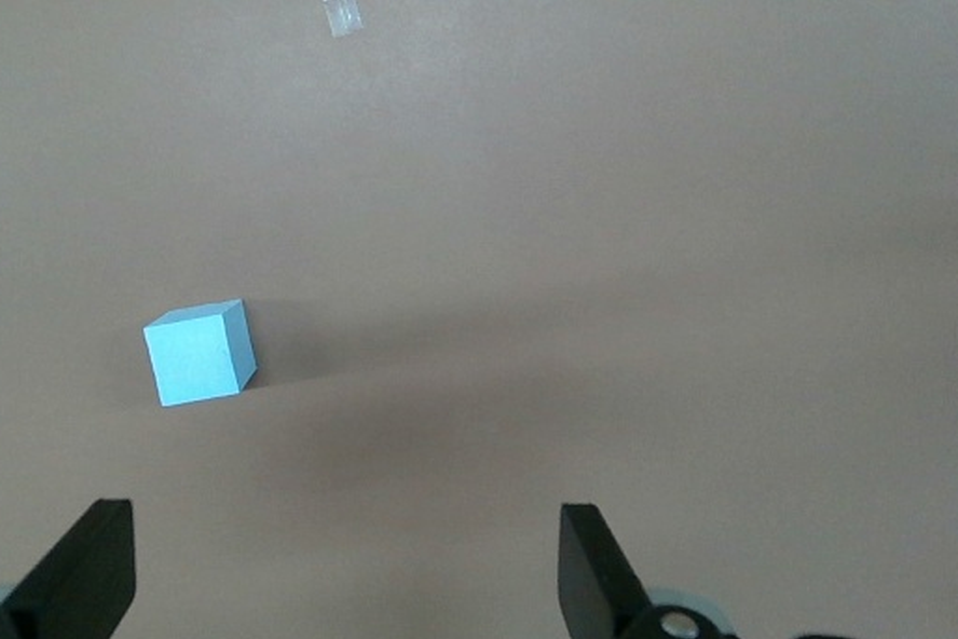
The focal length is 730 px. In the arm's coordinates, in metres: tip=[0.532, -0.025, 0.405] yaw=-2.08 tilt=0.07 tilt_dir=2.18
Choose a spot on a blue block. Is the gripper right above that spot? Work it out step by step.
Blue block: at (200, 347)
Going straight down, the gripper lands at: (398, 244)
Offset right in the picture ≈ -0.143 m
Offset up in the picture ≈ -0.062 m
Picture right, in the arm's axes = (cos(yaw), sin(yaw)) = (cos(-2.08), sin(-2.08)) = (-0.487, -0.873)
Picture up, in the arm's axes = (-sin(yaw), cos(yaw)) = (0.873, -0.487)
Move = offset right · picture right + offset up · picture up = -0.143 · (-0.487, -0.873) + (-0.062) · (0.873, -0.487) = (0.016, 0.155) m
Goal = tip + move = (0.532, -0.025) + (0.016, 0.155) = (0.548, 0.130) m
Distance to move = √(0.016² + 0.155²) = 0.156 m
Lined up (within 0.02 m)? 0.156 ≥ 0.02, so no
